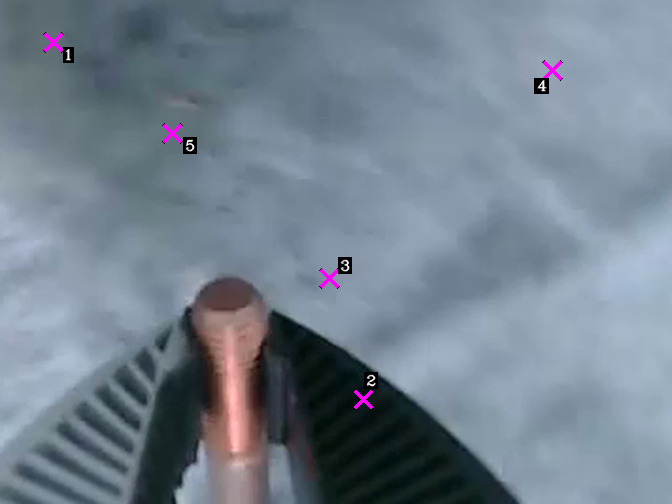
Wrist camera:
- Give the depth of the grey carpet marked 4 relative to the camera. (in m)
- 0.120 meters
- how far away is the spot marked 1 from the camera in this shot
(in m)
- 0.119 meters
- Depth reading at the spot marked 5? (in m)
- 0.126 meters
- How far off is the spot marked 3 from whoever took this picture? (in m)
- 0.137 meters
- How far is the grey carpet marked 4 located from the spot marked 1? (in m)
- 0.070 meters
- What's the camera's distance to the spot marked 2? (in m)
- 0.107 meters
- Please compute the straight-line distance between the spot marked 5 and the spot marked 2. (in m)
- 0.049 meters
